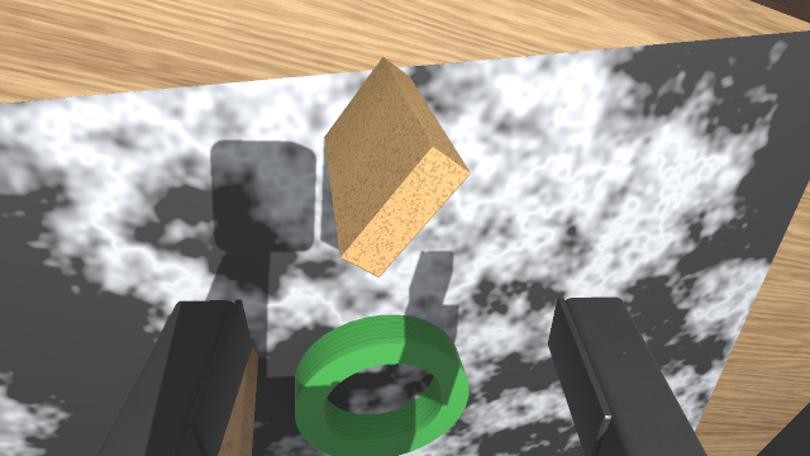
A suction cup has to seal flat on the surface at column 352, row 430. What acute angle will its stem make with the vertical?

About 90°.

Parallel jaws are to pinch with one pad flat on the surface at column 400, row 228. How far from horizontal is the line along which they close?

About 90°.

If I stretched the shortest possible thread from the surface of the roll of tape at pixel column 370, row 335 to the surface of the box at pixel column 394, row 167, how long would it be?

About 4.2 in.

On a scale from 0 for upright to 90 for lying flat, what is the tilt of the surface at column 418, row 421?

About 0°.

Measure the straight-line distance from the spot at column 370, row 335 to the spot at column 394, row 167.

About 6.2 in.

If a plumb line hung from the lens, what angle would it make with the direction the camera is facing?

About 35°.

